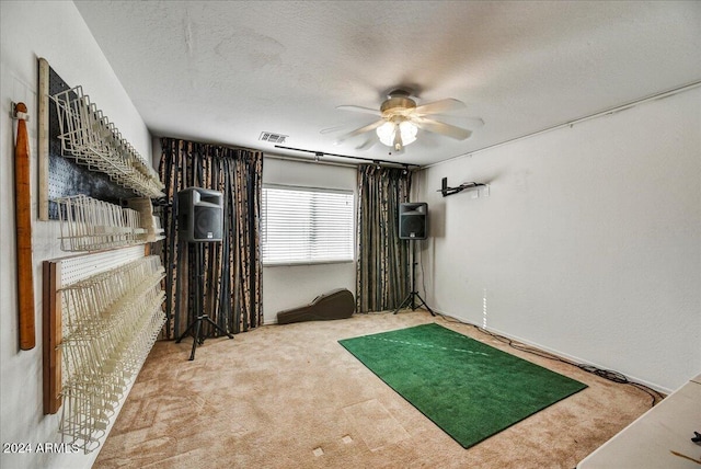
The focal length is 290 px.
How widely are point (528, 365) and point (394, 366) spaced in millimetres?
1277

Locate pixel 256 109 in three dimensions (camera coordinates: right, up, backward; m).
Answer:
(-0.83, 1.11, -2.57)

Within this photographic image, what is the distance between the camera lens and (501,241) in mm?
3605

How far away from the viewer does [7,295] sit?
911 millimetres

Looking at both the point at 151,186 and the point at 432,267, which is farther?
the point at 432,267

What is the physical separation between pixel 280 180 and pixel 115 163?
260 centimetres

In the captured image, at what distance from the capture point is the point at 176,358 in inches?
113

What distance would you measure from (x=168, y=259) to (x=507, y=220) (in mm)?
4031

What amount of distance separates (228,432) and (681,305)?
3402 millimetres

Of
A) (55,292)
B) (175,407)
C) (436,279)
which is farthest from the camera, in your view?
(436,279)

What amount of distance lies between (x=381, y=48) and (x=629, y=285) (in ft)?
9.21

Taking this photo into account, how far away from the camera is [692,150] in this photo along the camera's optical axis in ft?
7.14

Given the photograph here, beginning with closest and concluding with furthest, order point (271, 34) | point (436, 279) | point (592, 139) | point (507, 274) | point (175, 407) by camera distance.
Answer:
point (271, 34)
point (175, 407)
point (592, 139)
point (507, 274)
point (436, 279)

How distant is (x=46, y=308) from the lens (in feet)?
3.62

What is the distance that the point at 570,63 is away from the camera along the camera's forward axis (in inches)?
73.0

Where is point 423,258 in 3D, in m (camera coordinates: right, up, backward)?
(1.23, -0.40, -4.89)

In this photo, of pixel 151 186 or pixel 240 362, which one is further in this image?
pixel 240 362

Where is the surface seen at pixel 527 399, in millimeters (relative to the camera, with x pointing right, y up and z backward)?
(1343, -1252, -2205)

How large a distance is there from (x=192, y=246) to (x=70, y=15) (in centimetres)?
246

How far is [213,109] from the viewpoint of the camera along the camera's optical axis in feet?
8.43

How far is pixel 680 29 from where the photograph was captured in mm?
1537

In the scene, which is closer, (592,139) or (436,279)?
(592,139)

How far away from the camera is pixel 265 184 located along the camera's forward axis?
398cm
